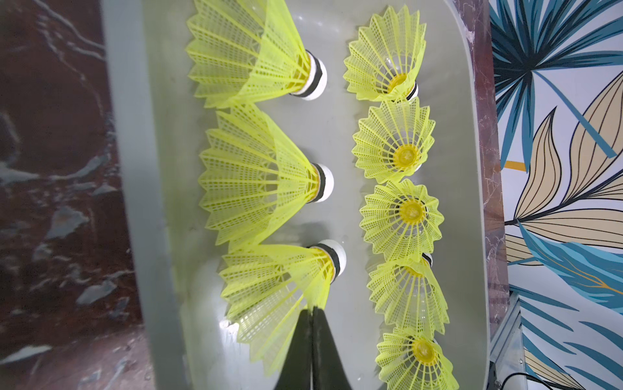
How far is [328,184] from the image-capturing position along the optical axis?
0.146 metres

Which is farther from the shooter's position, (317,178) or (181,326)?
(317,178)

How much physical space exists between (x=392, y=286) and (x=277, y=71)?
0.202 m

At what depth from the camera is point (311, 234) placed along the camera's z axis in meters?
0.165

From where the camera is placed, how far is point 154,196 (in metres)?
0.061

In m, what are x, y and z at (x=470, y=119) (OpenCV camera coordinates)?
(0.149, -0.065, 0.203)

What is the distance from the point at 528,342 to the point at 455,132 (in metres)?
0.629

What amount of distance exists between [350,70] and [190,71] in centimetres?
12.6

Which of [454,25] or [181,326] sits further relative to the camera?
[454,25]

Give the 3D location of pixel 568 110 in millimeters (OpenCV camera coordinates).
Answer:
(479, -146, 403)

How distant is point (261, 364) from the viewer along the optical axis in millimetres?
140

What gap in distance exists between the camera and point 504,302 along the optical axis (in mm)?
455

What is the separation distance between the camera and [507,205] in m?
0.502

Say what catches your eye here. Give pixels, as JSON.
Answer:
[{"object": "shuttlecock", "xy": [280, 287]}]

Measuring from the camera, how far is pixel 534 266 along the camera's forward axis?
1.590 ft

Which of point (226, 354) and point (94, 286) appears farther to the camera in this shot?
point (226, 354)

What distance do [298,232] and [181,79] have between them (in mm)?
110

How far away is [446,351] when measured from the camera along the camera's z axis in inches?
9.21
